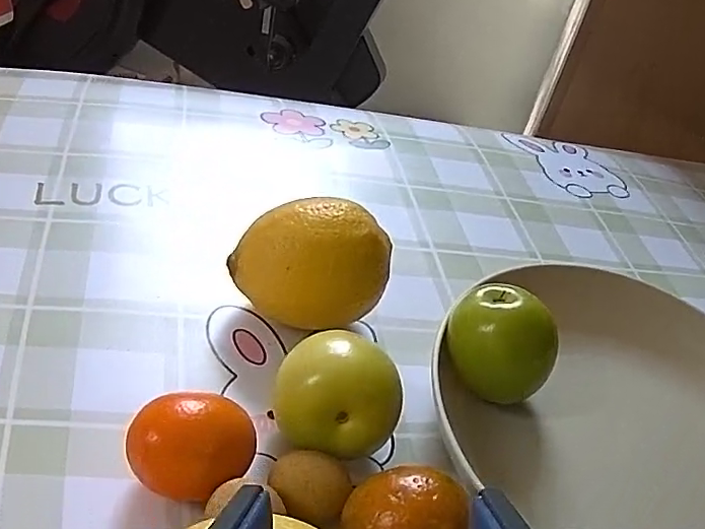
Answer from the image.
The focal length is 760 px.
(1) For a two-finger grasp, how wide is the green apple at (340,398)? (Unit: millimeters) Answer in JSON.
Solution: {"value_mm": 44}
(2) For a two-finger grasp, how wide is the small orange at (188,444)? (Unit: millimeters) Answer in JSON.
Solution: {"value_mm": 42}
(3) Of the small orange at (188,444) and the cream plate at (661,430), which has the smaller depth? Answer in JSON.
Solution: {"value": "small orange"}
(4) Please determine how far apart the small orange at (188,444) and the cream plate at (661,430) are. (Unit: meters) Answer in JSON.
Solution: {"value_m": 0.213}
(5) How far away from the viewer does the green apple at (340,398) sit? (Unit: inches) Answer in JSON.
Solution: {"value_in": 9.8}
